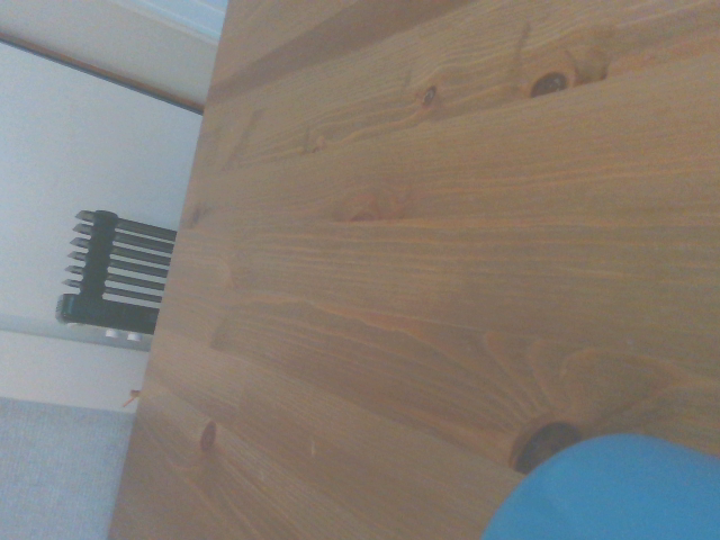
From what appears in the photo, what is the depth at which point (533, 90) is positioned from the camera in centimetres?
26.7

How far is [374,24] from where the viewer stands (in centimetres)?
39.6

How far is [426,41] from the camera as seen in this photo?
0.342 metres

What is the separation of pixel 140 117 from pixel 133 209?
315 millimetres

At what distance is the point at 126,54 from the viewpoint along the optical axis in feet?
7.140

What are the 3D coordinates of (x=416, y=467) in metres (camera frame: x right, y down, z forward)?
(0.025, 0.078, 0.279)

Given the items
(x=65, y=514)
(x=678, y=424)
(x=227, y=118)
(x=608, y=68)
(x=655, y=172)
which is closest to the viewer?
(x=678, y=424)

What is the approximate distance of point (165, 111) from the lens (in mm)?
2351

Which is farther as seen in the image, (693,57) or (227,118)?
(227,118)

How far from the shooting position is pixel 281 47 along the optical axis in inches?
20.32

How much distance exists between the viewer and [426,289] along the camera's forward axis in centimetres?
29.9

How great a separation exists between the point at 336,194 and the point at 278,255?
0.074 m

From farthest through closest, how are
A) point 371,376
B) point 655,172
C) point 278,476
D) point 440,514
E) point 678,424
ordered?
point 278,476
point 371,376
point 440,514
point 655,172
point 678,424

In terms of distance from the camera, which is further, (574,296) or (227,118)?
(227,118)

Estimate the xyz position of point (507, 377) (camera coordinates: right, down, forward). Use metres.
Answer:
(0.055, 0.036, 0.247)

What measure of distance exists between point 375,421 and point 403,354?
0.113 feet

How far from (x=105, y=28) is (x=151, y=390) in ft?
5.847

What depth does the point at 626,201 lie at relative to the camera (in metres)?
0.219

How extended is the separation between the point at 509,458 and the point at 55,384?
2273 millimetres

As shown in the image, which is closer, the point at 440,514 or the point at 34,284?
the point at 440,514

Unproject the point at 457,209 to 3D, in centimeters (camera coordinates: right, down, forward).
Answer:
(4.3, -2.9, 29.2)

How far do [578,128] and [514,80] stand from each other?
0.154 ft

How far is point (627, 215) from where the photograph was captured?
0.218m
